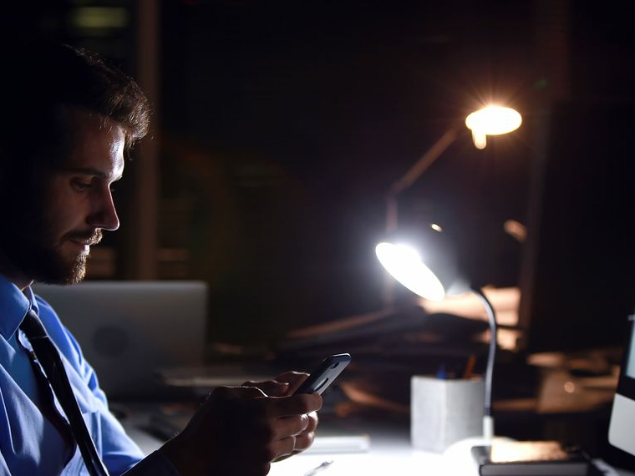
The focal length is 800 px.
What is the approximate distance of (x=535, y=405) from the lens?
5.46 ft

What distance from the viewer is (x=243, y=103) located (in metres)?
3.08

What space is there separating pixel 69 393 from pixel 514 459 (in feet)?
2.27

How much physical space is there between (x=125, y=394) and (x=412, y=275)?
704mm

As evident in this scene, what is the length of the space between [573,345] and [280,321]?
61.5 inches

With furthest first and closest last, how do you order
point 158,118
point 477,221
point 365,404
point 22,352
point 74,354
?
point 158,118 > point 477,221 > point 365,404 > point 74,354 > point 22,352

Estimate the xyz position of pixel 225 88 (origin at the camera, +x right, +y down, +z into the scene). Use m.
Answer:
(-0.36, -0.58, 3.08)

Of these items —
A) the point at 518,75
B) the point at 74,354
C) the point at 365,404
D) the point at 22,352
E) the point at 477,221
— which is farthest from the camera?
the point at 518,75

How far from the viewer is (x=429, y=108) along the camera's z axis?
2.99m

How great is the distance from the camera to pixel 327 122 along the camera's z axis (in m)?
3.05

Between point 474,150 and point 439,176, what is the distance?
17 cm

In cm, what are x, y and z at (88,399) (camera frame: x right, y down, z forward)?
(-38, 27, 132)

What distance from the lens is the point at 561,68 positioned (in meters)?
2.14

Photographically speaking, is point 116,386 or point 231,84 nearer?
point 116,386

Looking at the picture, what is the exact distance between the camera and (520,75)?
237 cm

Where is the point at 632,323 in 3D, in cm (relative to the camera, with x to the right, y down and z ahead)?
(48, 13, 122)

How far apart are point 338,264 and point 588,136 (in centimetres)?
158

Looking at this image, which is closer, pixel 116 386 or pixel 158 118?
pixel 116 386

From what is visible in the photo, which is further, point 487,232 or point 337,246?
point 337,246

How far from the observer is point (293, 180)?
311cm

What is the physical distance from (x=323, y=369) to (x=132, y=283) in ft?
2.52

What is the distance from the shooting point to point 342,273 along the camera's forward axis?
3126 millimetres

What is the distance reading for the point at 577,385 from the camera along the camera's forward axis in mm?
1844
